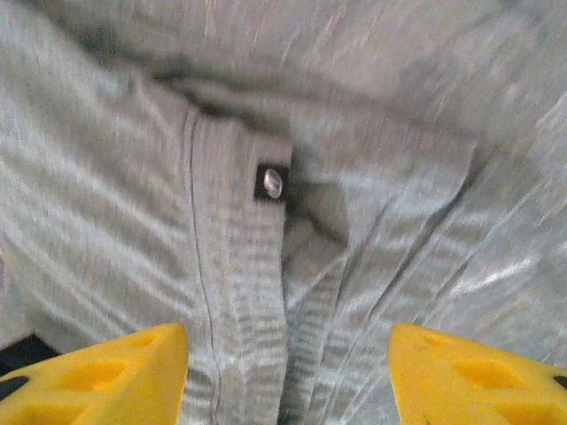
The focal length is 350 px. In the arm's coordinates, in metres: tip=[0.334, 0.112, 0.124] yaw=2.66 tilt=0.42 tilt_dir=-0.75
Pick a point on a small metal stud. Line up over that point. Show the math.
Small metal stud: at (273, 182)
Where the gripper would land: (366, 213)
Offset right in the image ≈ -0.032 m
Offset up in the image ≈ 0.026 m
Image right, in the arm's axes = (cos(yaw), sin(yaw)) = (cos(2.66), sin(2.66)) = (-0.886, 0.463)
Image up, in the arm's axes = (-sin(yaw), cos(yaw)) = (-0.463, -0.886)
Move = offset right * image right + offset up * image up = -0.032 * (-0.886, 0.463) + 0.026 * (-0.463, -0.886) = (0.016, -0.038) m
Target = tip + move = (0.334, 0.112) + (0.016, -0.038) = (0.350, 0.074) m
Distance to move = sqrt(0.016^2 + (-0.038)^2) = 0.041 m
Already lined up (within 0.02 m)? 0.041 >= 0.02, so no
